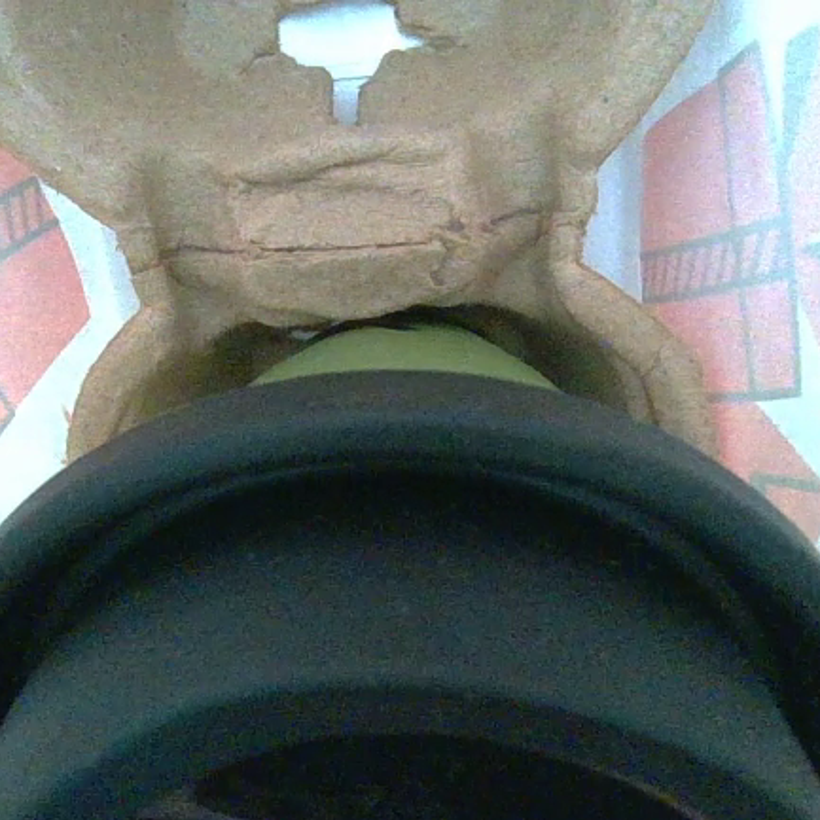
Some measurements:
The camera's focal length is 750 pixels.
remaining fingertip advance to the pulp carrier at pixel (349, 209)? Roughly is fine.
7 centimeters
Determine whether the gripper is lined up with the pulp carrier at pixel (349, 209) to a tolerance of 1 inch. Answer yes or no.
No
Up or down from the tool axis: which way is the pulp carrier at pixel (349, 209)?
Up
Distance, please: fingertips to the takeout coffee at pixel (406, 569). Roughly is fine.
4 centimeters
